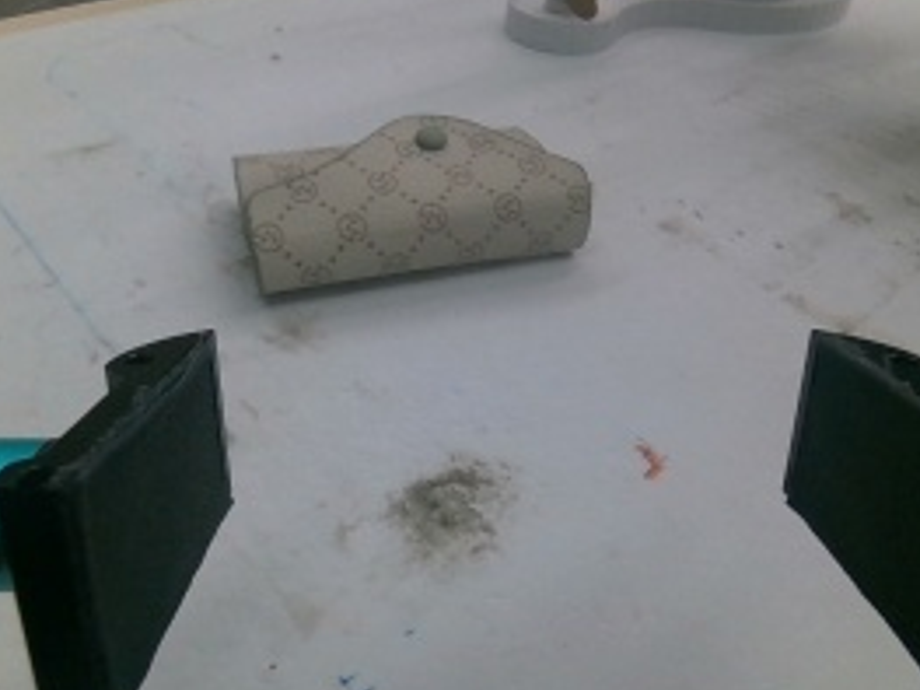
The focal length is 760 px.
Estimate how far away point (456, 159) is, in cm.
24.1
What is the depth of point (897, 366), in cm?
9.1
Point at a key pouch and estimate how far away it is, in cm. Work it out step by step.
Position in the image: (414, 201)
Endpoints: (244, 219), (587, 172)
Size in the image = sqrt((587 - 244)^2 + (219 - 172)^2) = 346 px
Actual size: about 10.8 cm
Distance = focal length * actual size / size in the image = 760 * 10.8 / 346 = 23.7 cm
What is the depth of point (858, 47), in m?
0.42
